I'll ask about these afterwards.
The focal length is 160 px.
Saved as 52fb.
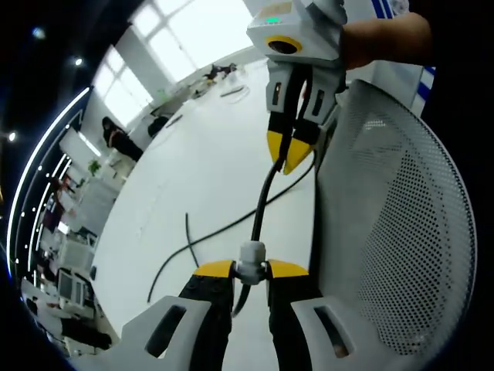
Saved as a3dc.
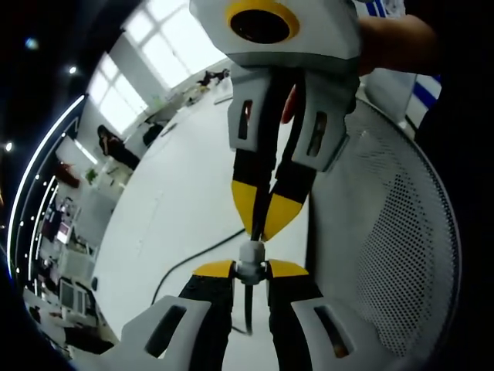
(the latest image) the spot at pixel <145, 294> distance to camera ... 0.36 meters
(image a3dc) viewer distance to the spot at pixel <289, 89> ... 0.10 meters
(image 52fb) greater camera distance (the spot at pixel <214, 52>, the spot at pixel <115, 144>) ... The spot at pixel <115, 144>
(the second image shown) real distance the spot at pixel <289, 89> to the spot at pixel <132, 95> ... 3.38 meters
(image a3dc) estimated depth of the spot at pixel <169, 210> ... 0.53 meters
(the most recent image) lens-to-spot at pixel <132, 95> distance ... 2.09 meters
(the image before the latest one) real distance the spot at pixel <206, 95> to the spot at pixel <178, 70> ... 1.41 meters
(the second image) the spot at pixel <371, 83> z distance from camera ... 0.66 meters
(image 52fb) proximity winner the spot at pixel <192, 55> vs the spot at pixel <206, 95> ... The spot at pixel <206, 95>
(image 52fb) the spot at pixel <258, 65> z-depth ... 1.21 meters
